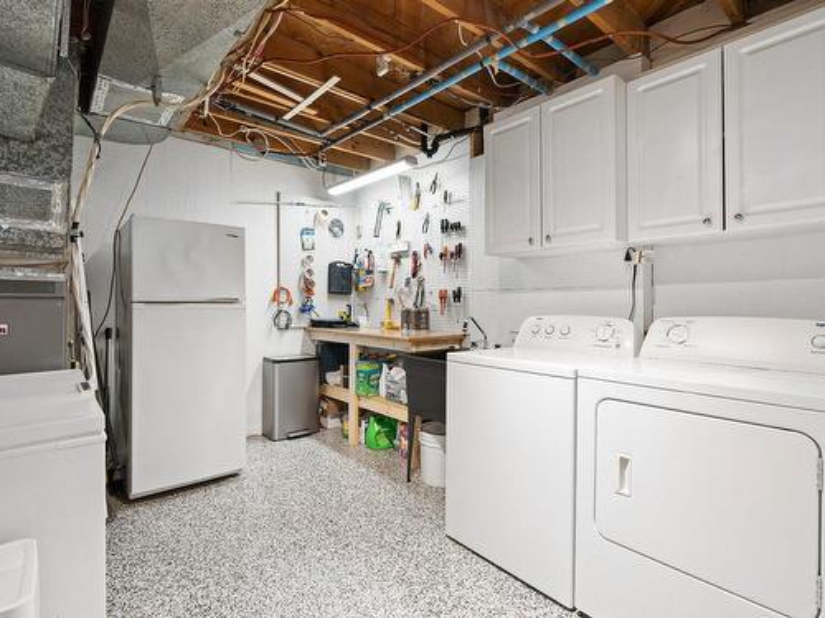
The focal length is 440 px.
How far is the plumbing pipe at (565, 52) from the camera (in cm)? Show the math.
Edges: (527, 23), (596, 74)
Actual size: about 45.0 cm
Apparent size = sqrt((596 - 527)^2 + (74 - 23)^2) = 86 px
Distance from the camera = focal length * actual size / apparent size = 440 * 45.0 / 86 = 230.2 cm
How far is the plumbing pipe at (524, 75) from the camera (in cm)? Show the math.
Edges: (498, 63), (548, 93)
Actual size: about 34.3 cm
Apparent size = sqrt((548 - 498)^2 + (93 - 63)^2) = 58 px
Distance from the camera = focal length * actual size / apparent size = 440 * 34.3 / 58 = 260.2 cm
